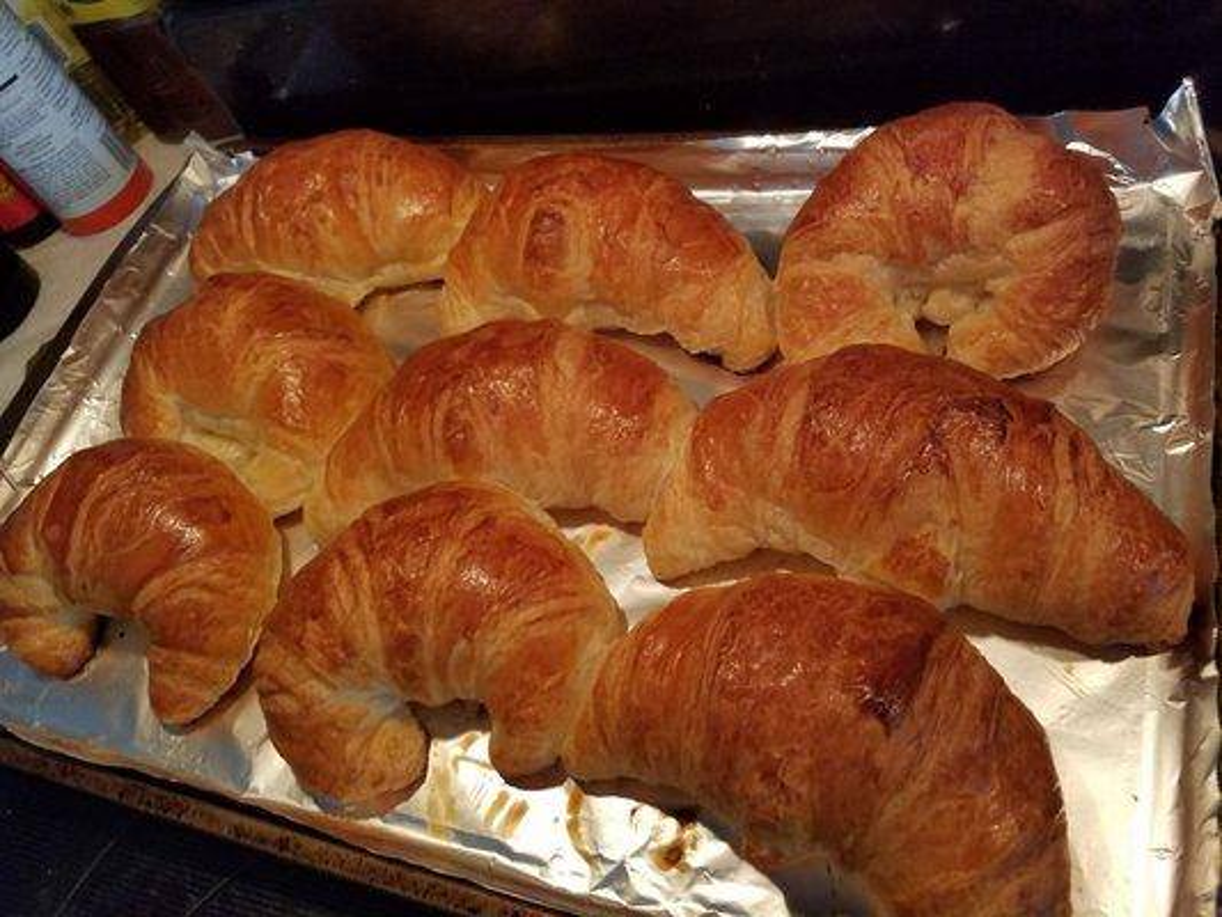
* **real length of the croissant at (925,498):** 15.5 cm
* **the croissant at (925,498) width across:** 7.0 cm
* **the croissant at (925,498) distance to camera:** 48.9 cm
